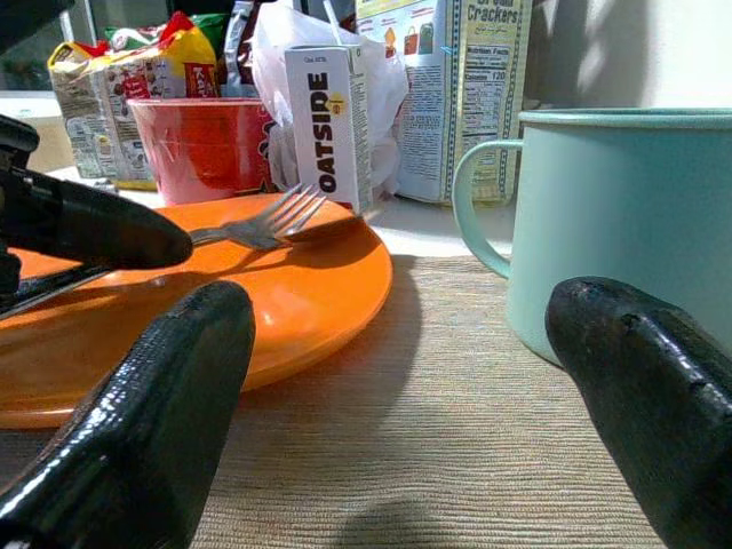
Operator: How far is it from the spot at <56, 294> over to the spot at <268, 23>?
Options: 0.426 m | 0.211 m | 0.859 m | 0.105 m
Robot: 0.211 m
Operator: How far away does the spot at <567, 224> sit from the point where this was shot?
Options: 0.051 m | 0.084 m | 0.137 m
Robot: 0.137 m
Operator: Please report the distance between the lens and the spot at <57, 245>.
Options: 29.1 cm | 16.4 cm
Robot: 16.4 cm
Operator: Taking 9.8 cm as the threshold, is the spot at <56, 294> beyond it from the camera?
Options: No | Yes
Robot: Yes
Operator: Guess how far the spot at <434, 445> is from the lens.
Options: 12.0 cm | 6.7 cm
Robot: 12.0 cm
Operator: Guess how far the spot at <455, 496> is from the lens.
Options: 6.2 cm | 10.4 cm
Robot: 10.4 cm
